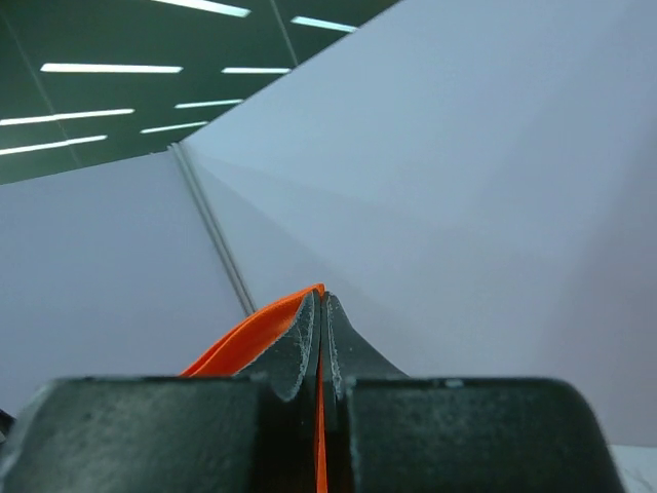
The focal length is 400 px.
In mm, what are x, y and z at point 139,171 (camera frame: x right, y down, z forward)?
(-472, -193, 1004)

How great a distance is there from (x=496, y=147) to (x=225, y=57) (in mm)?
2421

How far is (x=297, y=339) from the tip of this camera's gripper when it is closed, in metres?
0.049

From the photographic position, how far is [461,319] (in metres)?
0.854

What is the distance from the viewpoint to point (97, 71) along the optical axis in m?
2.518

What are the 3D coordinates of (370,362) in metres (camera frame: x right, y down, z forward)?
(0.009, 0.024, 0.085)

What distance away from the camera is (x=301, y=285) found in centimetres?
105.1

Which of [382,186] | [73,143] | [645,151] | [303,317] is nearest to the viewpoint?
[303,317]

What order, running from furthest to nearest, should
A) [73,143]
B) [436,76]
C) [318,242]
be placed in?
[73,143] → [318,242] → [436,76]

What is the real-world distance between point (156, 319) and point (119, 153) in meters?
2.166

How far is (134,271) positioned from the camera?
960mm

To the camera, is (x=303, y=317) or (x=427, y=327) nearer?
(x=303, y=317)

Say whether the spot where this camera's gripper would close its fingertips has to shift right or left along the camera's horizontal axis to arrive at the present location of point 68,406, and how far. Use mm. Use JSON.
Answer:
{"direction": "left", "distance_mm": 20}

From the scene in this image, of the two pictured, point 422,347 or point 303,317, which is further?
point 422,347

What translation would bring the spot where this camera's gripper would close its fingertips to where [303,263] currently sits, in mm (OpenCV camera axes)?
(-57, 19, 869)

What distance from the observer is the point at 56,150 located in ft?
8.117

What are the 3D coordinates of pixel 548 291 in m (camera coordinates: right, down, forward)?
(0.412, 0.081, 0.739)

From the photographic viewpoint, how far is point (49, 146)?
244.0cm

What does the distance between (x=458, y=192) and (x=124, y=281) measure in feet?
2.517

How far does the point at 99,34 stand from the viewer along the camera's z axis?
2437mm

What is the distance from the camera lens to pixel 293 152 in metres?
0.903

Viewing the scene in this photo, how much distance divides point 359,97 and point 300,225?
0.335 m

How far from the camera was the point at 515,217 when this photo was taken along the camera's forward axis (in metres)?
0.720

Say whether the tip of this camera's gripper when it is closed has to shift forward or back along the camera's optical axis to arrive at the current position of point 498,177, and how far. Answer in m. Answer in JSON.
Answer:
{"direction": "forward", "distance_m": 0.560}

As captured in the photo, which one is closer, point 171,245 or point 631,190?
point 631,190

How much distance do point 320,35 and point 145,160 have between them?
1.693 metres

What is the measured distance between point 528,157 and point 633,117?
148 mm
